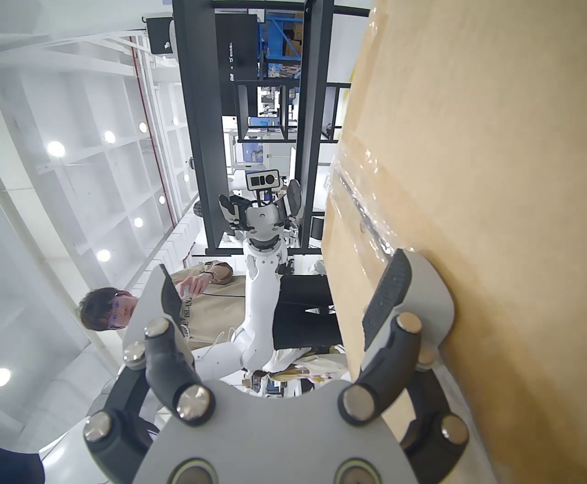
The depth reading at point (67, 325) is 344.0 centimetres.
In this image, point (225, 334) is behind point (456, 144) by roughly 76.4 centimetres.
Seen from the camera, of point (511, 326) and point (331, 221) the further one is point (331, 221).
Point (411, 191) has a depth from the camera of 9.9 centimetres.
